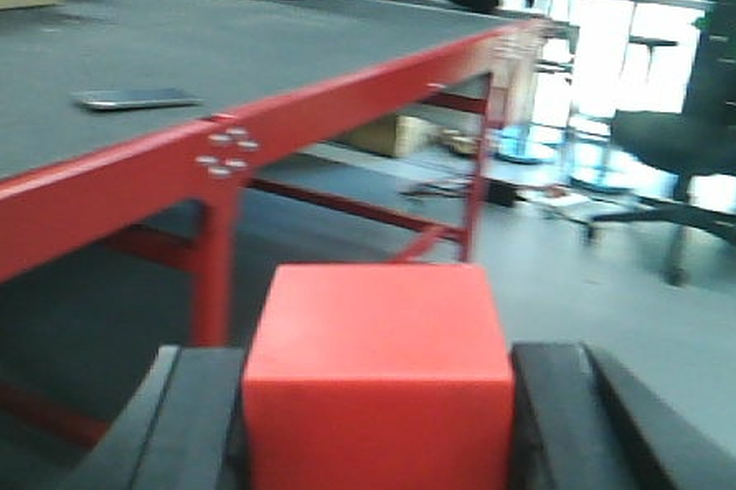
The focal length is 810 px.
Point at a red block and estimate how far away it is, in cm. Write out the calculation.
Position in the image: (378, 381)
Edge pixels: (248, 427), (510, 427)
Apparent size = 510 - 248 = 262 px
Physical size ~ 3.3 cm
Distance = focal length * physical size / apparent size = 810 * 3.3 / 262 = 10.2 cm
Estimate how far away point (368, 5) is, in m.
2.44
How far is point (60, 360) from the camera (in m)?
1.98
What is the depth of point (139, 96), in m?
1.21
